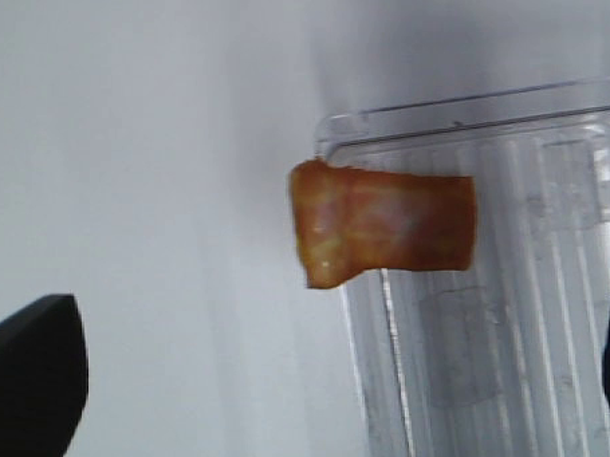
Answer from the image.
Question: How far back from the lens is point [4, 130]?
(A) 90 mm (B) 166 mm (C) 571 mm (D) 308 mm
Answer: (D) 308 mm

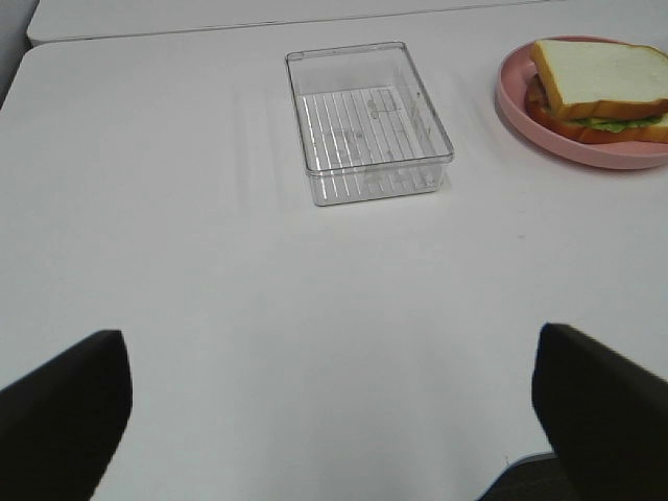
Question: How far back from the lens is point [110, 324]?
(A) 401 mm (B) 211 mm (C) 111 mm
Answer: (A) 401 mm

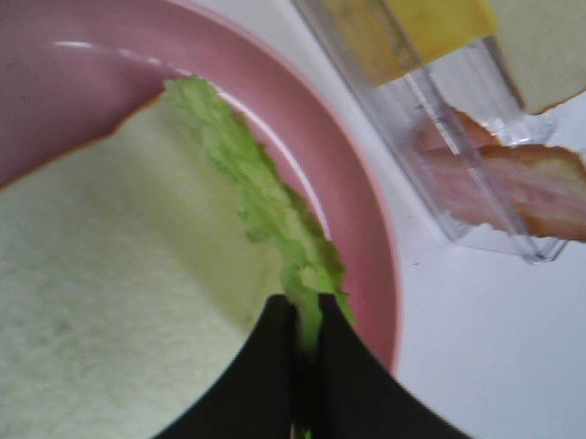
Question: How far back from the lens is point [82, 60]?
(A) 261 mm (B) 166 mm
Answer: (B) 166 mm

